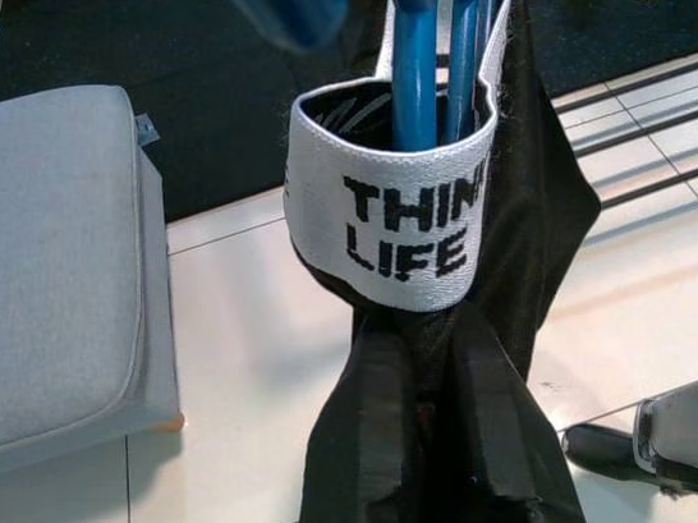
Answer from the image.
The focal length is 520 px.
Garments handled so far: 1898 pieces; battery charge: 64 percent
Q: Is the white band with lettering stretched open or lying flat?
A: It is stretched open into a loop.
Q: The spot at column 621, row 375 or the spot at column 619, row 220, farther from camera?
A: The spot at column 619, row 220
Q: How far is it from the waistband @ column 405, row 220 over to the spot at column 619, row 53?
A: 1203 mm
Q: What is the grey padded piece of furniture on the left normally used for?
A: It is normally used for sitting on.
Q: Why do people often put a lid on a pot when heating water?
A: A lid keeps heat in, so the water boils sooner.
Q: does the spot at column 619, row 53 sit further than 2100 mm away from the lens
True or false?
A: False
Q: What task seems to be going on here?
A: A black garment seems to be being handled, with blue rods holding its waistband open.
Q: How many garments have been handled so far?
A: 1898 pieces
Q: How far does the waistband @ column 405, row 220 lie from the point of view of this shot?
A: 73 mm
